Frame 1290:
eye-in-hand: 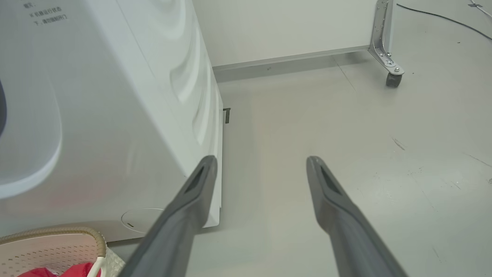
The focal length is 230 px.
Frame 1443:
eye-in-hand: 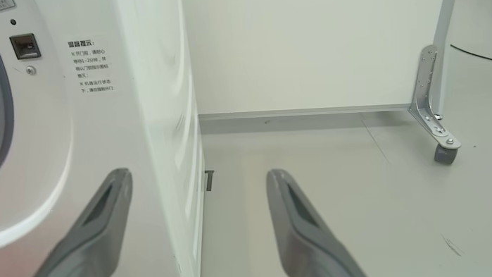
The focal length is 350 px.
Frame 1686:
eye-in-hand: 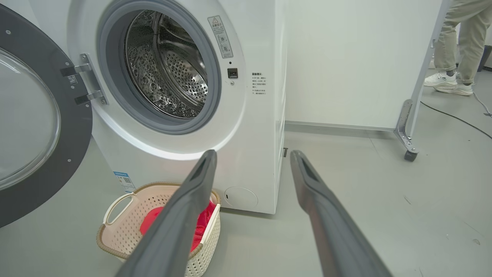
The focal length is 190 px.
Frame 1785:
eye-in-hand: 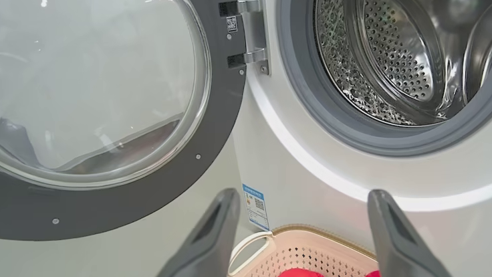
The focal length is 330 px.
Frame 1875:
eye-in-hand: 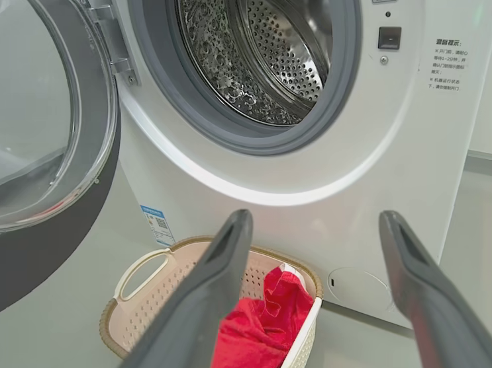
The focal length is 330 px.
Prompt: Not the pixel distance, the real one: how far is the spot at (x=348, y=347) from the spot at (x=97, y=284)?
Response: 21 inches.

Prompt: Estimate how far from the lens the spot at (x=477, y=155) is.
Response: 32 inches.

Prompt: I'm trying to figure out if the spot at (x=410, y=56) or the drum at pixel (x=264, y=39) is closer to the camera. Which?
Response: The spot at (x=410, y=56).

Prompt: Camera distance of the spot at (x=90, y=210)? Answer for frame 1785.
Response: 17 inches.

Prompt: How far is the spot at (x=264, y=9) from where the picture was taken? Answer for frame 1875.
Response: 28 inches.

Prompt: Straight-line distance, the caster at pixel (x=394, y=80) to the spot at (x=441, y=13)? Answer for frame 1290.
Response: 29 inches.

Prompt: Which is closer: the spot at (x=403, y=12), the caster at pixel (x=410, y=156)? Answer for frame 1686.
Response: The spot at (x=403, y=12).

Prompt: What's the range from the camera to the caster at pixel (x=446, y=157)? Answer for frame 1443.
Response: 33 inches.

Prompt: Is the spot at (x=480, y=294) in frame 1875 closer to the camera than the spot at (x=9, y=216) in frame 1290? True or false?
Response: False.

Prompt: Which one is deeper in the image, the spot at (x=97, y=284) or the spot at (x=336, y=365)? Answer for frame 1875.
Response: The spot at (x=97, y=284).

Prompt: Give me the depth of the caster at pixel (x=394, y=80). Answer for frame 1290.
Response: 27 inches.

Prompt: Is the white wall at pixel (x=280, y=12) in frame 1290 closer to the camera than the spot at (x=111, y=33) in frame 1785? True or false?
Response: False.

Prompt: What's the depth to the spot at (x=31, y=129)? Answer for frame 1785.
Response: 14 inches.

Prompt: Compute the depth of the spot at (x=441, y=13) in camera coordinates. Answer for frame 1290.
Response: 42 inches.

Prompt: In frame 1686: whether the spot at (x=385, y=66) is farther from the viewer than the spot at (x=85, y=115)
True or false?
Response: True.

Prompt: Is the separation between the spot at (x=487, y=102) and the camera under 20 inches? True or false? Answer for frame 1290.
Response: False.

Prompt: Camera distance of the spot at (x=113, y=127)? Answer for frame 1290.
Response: 10 inches.

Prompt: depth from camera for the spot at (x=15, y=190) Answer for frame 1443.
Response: 13 inches.

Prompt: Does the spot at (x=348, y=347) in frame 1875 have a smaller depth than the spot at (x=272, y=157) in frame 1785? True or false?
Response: True.

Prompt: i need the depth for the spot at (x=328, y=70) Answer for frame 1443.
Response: 35 inches.

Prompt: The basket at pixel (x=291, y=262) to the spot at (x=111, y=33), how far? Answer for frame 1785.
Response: 18 inches.

